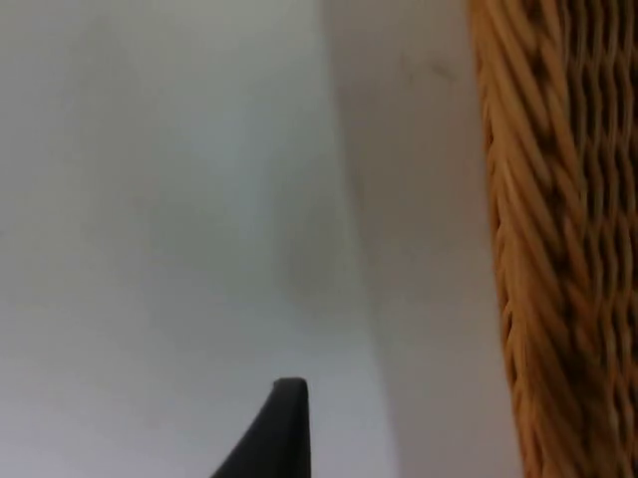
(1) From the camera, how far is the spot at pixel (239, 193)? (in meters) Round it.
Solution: 0.18
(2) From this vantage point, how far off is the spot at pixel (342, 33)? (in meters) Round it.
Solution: 0.19
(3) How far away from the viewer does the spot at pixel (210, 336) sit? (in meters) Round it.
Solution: 0.18
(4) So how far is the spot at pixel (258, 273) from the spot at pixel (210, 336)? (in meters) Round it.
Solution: 0.02
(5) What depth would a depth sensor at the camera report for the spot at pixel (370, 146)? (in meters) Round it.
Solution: 0.19
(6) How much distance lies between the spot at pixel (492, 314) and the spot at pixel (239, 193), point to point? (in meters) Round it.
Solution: 0.09
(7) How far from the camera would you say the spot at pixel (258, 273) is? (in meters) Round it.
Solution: 0.18
